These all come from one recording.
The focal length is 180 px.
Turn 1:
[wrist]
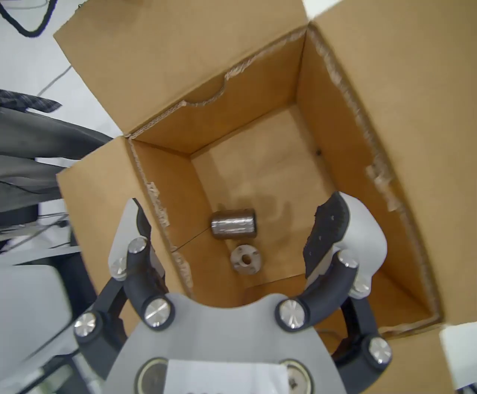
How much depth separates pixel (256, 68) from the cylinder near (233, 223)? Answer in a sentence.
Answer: With pixel (256, 68) set to zero depth, the cylinder near (233, 223) sits at 0.117 m.
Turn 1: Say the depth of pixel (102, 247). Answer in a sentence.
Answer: The depth of pixel (102, 247) is 0.217 m.
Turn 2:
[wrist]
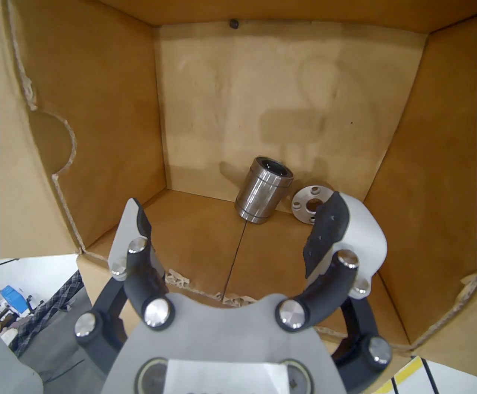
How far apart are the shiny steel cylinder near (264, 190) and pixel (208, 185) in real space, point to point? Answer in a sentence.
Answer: The actual distance between the shiny steel cylinder near (264, 190) and pixel (208, 185) is close to 0.100 m.
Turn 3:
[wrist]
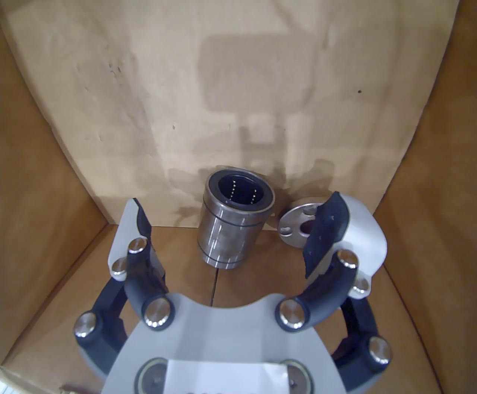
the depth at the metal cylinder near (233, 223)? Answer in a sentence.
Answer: Relative to the camera, the metal cylinder near (233, 223) sits at a depth of 0.115 m.
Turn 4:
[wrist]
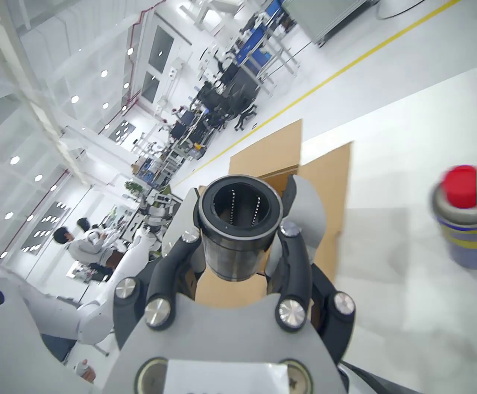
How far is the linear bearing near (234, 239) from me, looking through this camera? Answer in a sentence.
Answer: The photo places the linear bearing near (234, 239) at a depth of 0.093 m.
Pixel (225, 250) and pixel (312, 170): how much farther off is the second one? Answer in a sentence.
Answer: The camera's distance to pixel (312, 170) is greater than its distance to pixel (225, 250) by 0.222 m.
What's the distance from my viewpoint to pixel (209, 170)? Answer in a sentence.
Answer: Along the camera's viewing axis, pixel (209, 170) is 4.076 m out.
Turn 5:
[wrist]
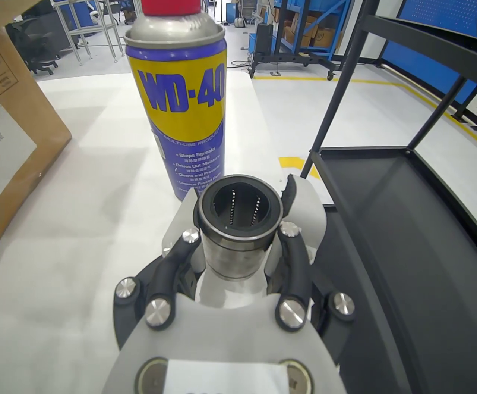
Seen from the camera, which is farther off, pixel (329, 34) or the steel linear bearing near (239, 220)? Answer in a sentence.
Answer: In terms of distance to the camera, between pixel (329, 34) and the steel linear bearing near (239, 220) the larger belongs to pixel (329, 34).
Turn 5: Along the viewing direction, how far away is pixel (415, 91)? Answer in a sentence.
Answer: Judging by eye, pixel (415, 91) is 1.970 m from the camera.
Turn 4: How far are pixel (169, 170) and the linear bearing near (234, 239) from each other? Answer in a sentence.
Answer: From pixel (169, 170) to the linear bearing near (234, 239) it is 6.765 m.
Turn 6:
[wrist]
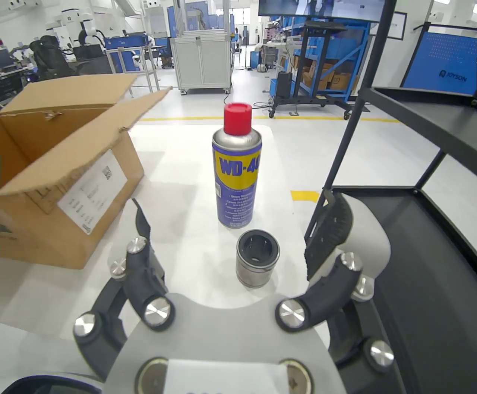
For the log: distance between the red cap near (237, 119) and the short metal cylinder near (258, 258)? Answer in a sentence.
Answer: Taking depth into account, the red cap near (237, 119) and the short metal cylinder near (258, 258) are 0.165 m apart.
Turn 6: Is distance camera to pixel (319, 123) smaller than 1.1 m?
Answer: no
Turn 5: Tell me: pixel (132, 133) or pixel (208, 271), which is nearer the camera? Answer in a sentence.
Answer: In the comparison between pixel (132, 133) and pixel (208, 271), the closer to the camera is pixel (208, 271).
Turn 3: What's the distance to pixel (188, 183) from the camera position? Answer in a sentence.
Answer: Seen from the camera, pixel (188, 183) lies at a depth of 0.163 m.
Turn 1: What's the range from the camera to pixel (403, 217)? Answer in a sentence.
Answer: The z-distance from the camera to pixel (403, 217) is 0.144 m.
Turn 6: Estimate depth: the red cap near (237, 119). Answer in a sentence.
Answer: The estimated depth of the red cap near (237, 119) from the camera is 0.198 m.
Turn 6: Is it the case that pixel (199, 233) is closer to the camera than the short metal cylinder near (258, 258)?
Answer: no
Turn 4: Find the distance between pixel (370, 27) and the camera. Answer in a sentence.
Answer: From where the picture was taken, pixel (370, 27) is about 1.838 m away.
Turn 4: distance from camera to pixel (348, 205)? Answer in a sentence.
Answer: The camera sees pixel (348, 205) at a depth of 0.415 m.
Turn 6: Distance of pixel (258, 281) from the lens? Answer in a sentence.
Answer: The scene depth at pixel (258, 281) is 0.225 m.
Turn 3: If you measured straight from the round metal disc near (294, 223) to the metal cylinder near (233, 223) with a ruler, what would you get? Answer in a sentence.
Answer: Going straight from the round metal disc near (294, 223) to the metal cylinder near (233, 223) covers 0.063 m.
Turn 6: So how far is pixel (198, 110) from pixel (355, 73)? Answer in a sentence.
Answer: Pixel (355, 73) lies at a distance from pixel (198, 110) of about 2.348 m.
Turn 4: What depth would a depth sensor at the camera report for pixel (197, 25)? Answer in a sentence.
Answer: The camera is separated from pixel (197, 25) by 4.880 m.
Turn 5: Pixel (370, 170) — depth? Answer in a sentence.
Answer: The depth of pixel (370, 170) is 0.538 m.
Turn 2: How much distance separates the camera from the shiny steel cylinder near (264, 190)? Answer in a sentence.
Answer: The camera sees the shiny steel cylinder near (264, 190) at a depth of 0.206 m.
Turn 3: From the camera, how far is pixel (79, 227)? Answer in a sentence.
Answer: In camera coordinates, pixel (79, 227) has a depth of 0.180 m.
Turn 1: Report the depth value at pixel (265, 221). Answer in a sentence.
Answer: Pixel (265, 221) has a depth from the camera of 0.327 m.
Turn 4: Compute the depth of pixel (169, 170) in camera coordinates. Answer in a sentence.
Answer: The depth of pixel (169, 170) is 6.435 m.
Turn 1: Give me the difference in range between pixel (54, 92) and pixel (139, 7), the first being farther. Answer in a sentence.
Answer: How much farther pixel (54, 92) is than pixel (139, 7) from the camera: 1.036 m.
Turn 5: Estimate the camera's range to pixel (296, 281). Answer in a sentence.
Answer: The distance from the camera to pixel (296, 281) is 0.067 m.
